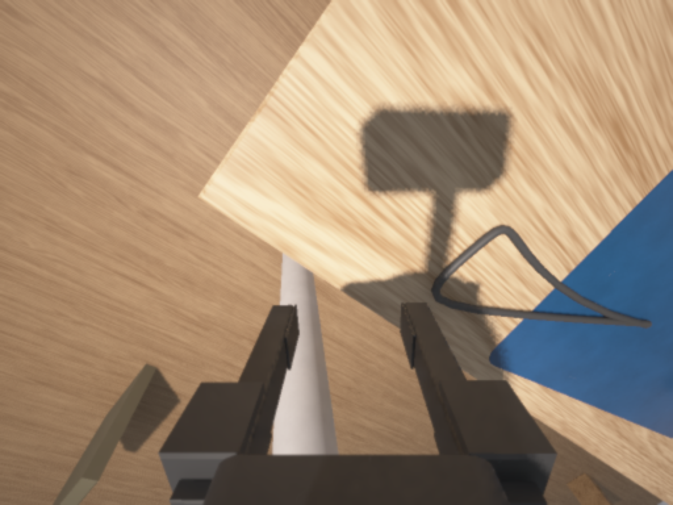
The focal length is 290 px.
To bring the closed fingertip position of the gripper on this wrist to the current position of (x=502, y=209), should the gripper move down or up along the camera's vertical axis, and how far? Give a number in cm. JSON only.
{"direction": "up", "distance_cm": 6.5}

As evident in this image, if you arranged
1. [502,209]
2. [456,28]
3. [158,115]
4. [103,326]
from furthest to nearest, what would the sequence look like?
[103,326] > [158,115] > [502,209] > [456,28]

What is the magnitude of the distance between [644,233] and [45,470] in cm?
229.9

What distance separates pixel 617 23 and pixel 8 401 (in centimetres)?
196.4

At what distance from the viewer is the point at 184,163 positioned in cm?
88.0

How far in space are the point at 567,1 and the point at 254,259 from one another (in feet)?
3.354

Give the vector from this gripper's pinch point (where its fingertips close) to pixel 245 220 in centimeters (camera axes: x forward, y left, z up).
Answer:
(-1.2, 5.7, 5.6)

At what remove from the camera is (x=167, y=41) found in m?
0.745

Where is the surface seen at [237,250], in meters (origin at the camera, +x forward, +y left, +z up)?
(1.032, 0.358, 0.007)

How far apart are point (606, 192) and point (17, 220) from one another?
135.4 cm

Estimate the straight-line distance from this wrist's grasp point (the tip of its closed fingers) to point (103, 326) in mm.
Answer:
1312

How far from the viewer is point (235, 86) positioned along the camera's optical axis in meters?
0.810

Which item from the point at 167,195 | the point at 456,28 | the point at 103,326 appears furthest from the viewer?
the point at 103,326

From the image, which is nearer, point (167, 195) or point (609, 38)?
point (609, 38)

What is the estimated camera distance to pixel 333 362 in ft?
4.436

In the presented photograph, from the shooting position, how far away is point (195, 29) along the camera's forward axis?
2.437 feet

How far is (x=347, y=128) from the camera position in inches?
5.61

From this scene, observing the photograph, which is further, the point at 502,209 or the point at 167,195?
the point at 167,195

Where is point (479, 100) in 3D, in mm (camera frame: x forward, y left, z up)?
(146, -73, 77)

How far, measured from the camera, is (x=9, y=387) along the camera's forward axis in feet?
3.788

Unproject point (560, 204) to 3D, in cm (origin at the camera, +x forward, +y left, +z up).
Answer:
(18.0, -14.1, 3.0)

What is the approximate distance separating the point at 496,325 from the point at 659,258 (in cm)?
12.9

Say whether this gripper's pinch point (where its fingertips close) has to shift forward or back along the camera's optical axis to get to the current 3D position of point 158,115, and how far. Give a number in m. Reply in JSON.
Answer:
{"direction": "forward", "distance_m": 0.647}

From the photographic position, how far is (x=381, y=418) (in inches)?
63.15

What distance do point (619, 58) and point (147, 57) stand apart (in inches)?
38.42

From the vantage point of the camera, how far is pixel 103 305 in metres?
1.053
